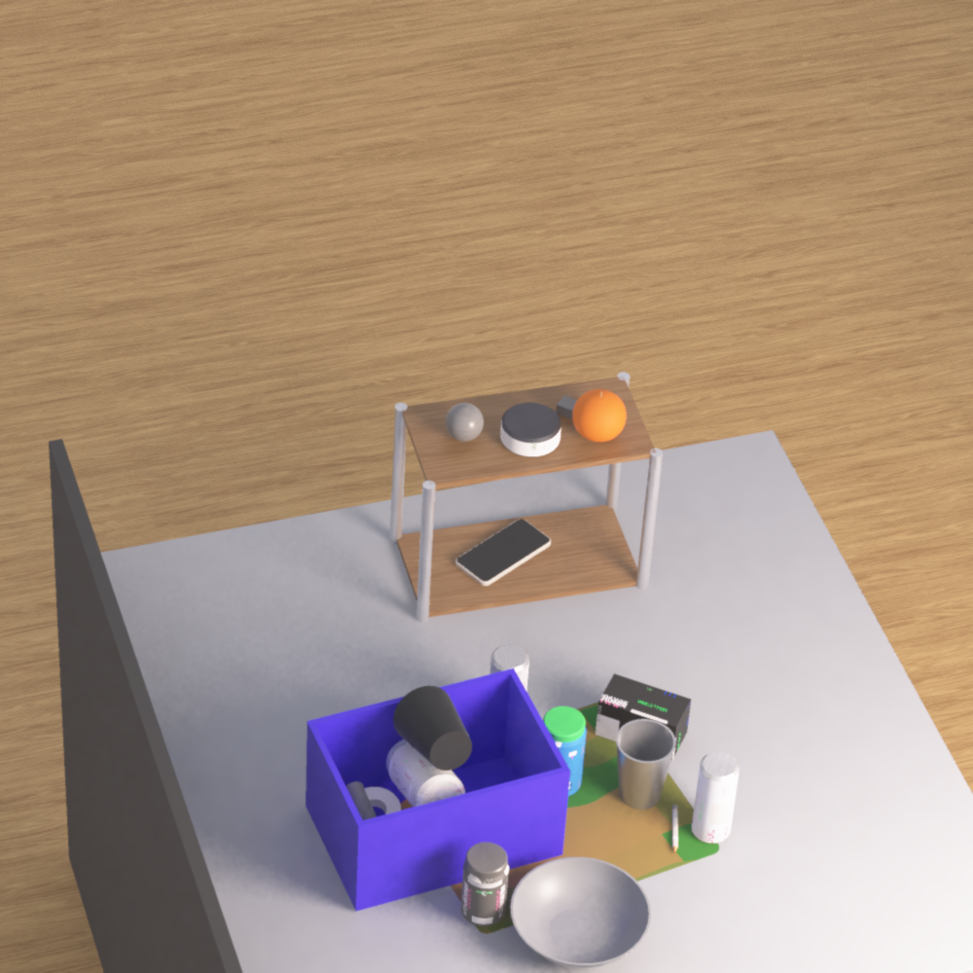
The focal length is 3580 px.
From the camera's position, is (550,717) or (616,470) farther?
(616,470)

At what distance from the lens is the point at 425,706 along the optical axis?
4792mm

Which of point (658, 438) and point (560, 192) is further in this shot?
point (560, 192)

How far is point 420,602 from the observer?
5166mm

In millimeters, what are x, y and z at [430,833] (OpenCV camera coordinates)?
(-74, 459, 4738)

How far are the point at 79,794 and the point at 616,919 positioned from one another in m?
1.045

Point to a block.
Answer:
[565,407]

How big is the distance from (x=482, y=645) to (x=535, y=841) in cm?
41.9

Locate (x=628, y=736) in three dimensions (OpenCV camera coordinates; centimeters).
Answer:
(19.5, 34.3, 492.5)

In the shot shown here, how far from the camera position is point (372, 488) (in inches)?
251.15

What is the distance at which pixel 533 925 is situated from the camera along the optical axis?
4.771 m

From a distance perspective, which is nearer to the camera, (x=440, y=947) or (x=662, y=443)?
(x=440, y=947)

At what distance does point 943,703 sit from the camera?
19.877 ft

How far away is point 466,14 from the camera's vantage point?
7.444 metres

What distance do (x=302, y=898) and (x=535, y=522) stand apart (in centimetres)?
80.4

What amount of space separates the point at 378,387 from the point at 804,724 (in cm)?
171.2

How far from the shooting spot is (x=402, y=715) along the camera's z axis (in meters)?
4.810

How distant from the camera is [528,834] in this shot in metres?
4.820
